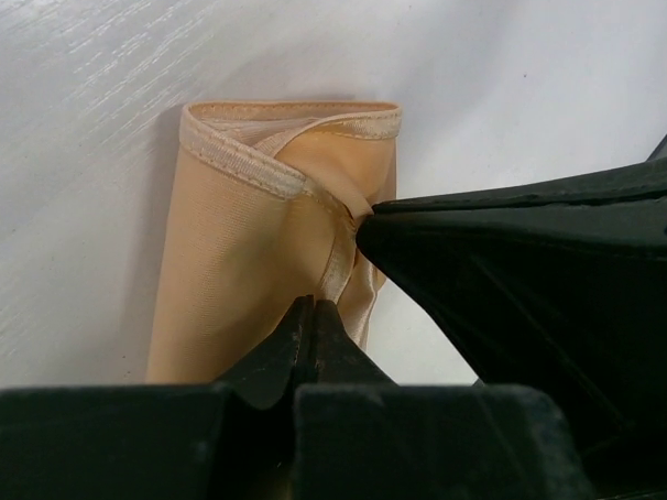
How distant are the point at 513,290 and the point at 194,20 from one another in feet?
0.336

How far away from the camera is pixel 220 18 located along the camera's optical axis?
4.45 inches

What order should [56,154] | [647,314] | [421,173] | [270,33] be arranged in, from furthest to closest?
1. [421,173]
2. [270,33]
3. [56,154]
4. [647,314]

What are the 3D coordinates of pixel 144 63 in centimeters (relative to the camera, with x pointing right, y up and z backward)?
(-4.6, 4.6, -10.5)

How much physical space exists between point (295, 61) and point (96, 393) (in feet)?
0.390

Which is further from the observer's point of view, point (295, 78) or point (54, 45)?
point (295, 78)

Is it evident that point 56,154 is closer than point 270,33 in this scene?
Yes

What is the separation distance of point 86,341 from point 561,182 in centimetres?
13.2

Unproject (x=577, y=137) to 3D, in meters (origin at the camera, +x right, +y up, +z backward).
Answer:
(0.153, 0.071, -0.270)

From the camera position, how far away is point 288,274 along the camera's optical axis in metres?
0.127

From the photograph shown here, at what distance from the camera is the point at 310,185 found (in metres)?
0.116

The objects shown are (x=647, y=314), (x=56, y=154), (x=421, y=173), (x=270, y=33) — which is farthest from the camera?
(x=421, y=173)

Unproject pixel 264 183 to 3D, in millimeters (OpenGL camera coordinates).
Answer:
(-16, 16, -102)

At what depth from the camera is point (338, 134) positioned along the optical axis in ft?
0.382

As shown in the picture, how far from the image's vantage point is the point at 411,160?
178 millimetres

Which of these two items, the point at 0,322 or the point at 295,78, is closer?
the point at 0,322

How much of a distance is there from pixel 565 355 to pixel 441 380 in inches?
7.17

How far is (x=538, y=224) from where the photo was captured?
0.297 feet

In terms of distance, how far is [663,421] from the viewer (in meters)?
0.082

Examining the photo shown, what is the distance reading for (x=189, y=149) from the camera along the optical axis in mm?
103

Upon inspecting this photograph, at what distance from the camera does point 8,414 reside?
0.107ft

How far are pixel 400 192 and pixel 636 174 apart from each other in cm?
9.5
